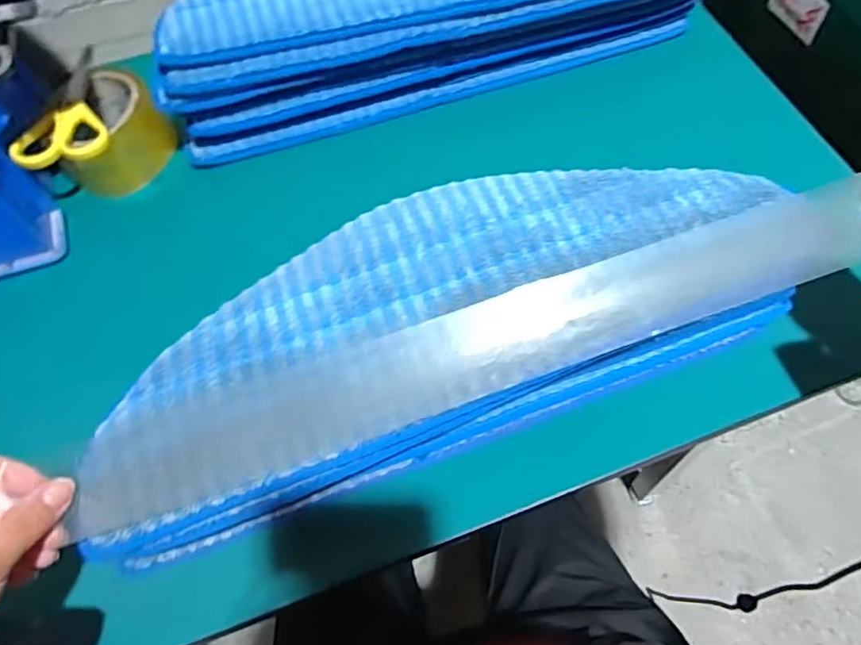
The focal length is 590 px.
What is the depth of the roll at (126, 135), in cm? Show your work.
Endpoints: (136, 76), (91, 194)
True span ≈ 11.8 cm
Apparent span = √((136 − 91)² + (194 − 76)²) = 126 px
Distance = focal length × true span / apparent span = 590 × 11.8 / 126 = 55.3 cm
